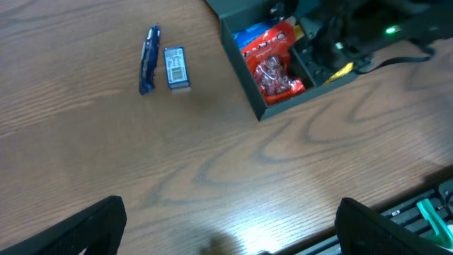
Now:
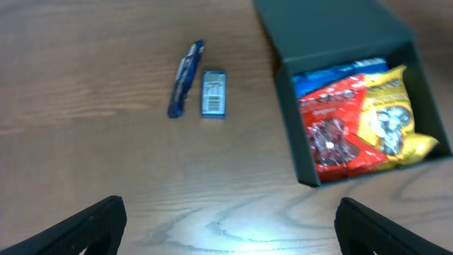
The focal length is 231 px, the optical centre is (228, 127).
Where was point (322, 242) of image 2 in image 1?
[296, 171]
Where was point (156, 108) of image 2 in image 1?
[129, 89]
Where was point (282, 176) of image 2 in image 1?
[249, 123]
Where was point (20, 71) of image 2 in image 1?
[1, 84]
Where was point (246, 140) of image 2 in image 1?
[212, 100]
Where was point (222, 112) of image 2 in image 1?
[185, 78]
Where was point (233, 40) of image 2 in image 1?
[184, 21]
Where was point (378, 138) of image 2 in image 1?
hidden
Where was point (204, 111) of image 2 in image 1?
[170, 81]
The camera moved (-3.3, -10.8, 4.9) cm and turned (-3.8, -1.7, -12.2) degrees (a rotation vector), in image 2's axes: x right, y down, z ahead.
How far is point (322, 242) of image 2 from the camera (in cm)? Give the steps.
Same point in image 1: (296, 171)
Lens distortion: small
Without the rotation = (296, 171) rotated by (3.8, 1.7, 12.2) degrees = (293, 170)
Disparity in y = 170 - 242 = -72 px
Pixels from centre = 170 - 127 = 43 px
Depth = (focal length * move down - pixels from centre * move ahead) / disparity = (231 * (-10.8) - 43 * 4.9) / (-72) = (-2494.8 - 210.7) / (-72) = -2705.5 / (-72) = 37.6 cm
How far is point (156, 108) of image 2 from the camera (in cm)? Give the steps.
Same point in image 1: (129, 89)
Lens distortion: small
Without the rotation = (129, 89) rotated by (3.8, 1.7, 12.2) degrees = (147, 54)
Disparity in y = 54 - 108 = -54 px
Pixels from centre = 54 - 127 = -73 px
Depth = (focal length * move down - pixels from centre * move ahead) / disparity = (231 * (-10.8) - (-73) * 4.9) / (-54) = (-2494.8 - (-357.7)) / (-54) = -2137.1 / (-54) = 39.6 cm
